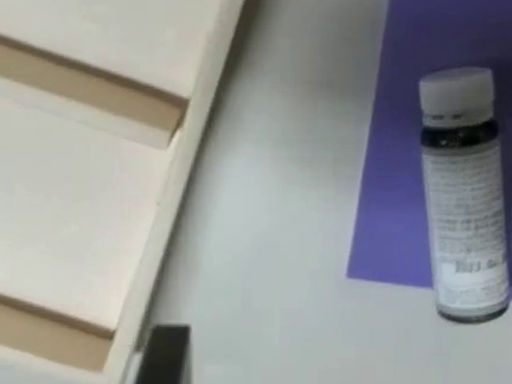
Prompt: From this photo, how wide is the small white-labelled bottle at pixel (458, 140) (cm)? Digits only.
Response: 2.3

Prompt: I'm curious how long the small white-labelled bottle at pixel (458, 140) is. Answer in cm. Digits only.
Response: 8.0

